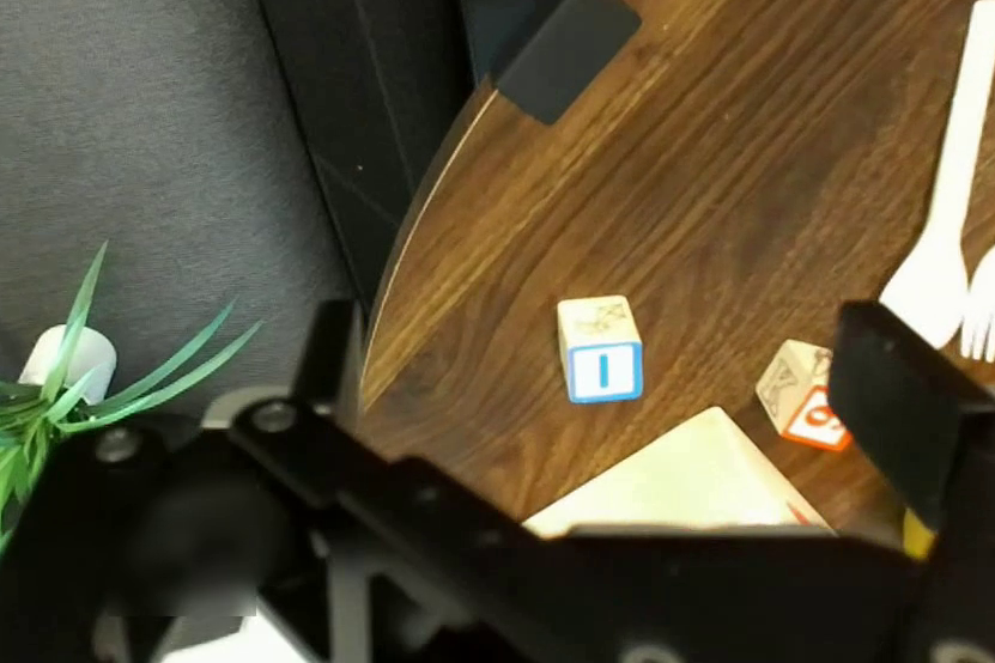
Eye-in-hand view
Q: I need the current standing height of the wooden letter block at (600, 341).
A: About 3.1 cm
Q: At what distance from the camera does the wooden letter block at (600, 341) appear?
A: About 34.5 cm
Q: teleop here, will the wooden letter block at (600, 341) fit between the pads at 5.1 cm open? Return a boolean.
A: True
